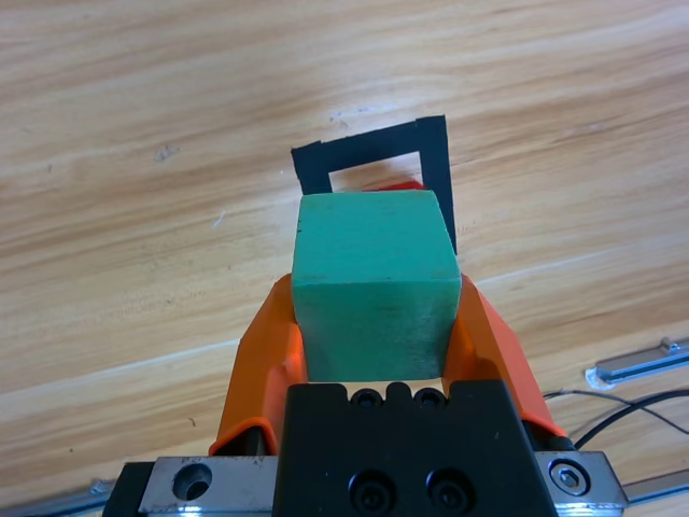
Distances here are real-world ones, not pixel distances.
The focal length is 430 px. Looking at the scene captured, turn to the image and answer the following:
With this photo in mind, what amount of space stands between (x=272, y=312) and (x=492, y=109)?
0.762ft

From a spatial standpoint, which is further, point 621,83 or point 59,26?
point 621,83

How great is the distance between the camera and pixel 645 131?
29.7 centimetres

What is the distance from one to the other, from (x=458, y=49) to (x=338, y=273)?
0.22 m

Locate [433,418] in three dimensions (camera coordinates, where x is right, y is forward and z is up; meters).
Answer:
(0.014, 0.068, -0.025)

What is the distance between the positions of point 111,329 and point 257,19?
0.772 ft

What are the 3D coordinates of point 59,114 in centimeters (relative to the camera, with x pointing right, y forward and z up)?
(-16.8, 24.8, 8.7)

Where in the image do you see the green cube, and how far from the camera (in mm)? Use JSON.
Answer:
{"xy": [376, 284], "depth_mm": 101}

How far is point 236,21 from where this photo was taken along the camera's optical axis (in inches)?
9.42

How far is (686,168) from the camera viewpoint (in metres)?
0.31

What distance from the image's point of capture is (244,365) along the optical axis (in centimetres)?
9.7

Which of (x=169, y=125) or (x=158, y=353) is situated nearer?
(x=169, y=125)

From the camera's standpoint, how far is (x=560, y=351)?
37.3cm

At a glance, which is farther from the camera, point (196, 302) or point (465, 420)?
point (196, 302)

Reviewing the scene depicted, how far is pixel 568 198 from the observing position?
0.31 m

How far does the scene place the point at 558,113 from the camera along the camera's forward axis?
284 mm

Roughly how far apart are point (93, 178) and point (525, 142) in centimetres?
28.6

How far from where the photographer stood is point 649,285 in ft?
1.17
